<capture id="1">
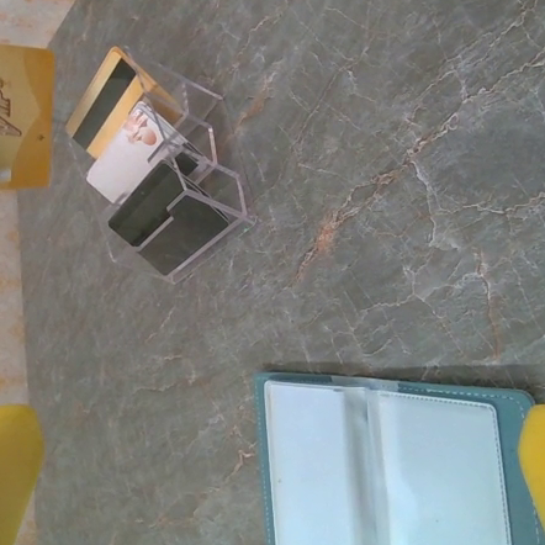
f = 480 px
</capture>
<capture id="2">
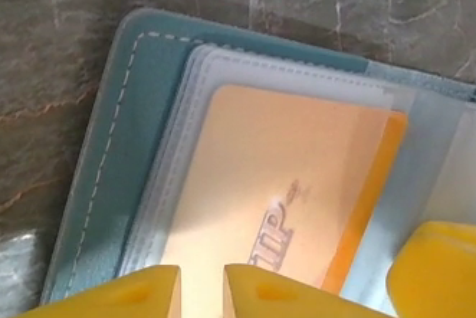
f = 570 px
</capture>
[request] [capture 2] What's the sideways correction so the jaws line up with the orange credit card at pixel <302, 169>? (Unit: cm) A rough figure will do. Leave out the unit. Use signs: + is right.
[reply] 2
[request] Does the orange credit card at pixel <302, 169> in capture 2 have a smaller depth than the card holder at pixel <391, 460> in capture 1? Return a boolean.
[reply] True
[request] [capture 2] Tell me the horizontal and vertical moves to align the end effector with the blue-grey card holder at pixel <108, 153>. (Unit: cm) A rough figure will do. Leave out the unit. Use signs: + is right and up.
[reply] -2, 2
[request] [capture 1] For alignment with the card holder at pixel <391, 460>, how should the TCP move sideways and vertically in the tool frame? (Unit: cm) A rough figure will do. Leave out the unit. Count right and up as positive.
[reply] 5, -10
